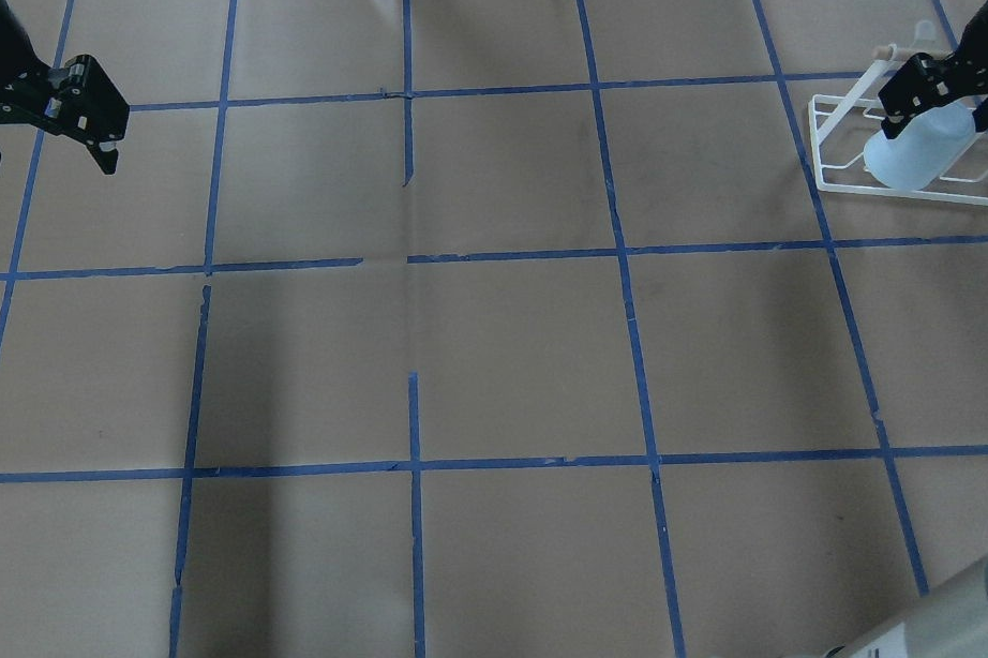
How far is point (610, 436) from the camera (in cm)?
79.0
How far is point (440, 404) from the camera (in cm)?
80.9
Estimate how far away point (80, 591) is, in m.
0.750
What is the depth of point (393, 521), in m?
0.765
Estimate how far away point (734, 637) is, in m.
0.706
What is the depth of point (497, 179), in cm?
92.3
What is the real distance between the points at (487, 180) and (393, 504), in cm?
40.0
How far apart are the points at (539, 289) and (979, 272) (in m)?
0.490
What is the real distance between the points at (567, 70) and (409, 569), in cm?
64.8
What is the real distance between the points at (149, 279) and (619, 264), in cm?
55.5
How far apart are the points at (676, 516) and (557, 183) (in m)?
0.397
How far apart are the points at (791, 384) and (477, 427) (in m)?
0.338
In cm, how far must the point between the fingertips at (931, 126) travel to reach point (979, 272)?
20.2
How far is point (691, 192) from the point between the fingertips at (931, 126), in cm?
24.0
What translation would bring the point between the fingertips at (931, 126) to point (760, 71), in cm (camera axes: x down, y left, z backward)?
-11.2, 7.3, -20.6
